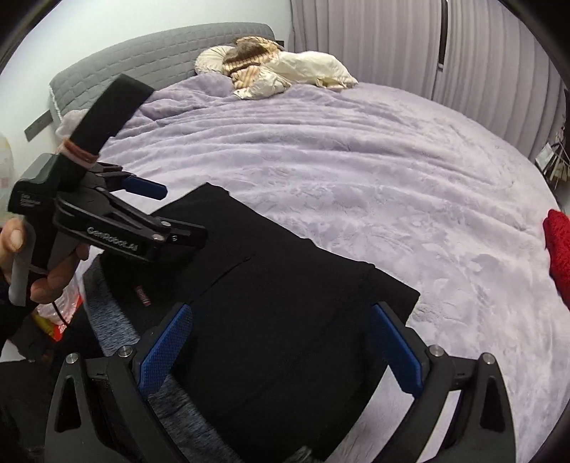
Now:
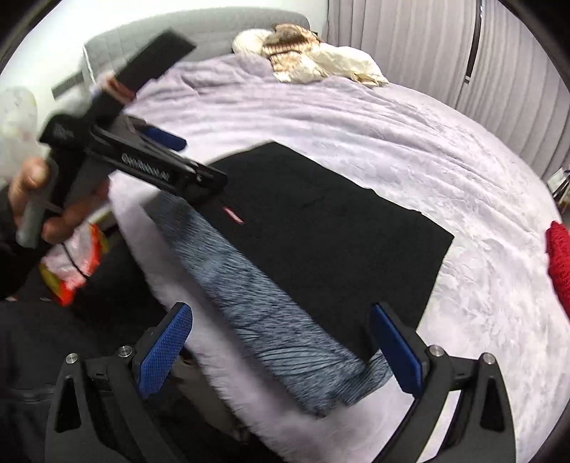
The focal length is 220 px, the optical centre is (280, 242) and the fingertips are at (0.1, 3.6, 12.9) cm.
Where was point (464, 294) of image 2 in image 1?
[444, 342]
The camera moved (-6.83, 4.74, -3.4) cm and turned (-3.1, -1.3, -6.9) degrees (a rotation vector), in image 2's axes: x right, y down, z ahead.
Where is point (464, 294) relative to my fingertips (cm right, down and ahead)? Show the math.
Same point in image 1: (444, 342)
Lens distortion: too large to triangulate
Depth ≈ 18.9 cm
Right of the camera ≈ 22.2 cm
Down from the camera ≈ 6.3 cm
From the fingertips = (right, down, depth) - fingertips = (22.2, 6.3, 18.9) - (0.1, 3.6, 12.9) = (22.1, 2.7, 6.0) cm
Would closing now pinch that exact spot? no
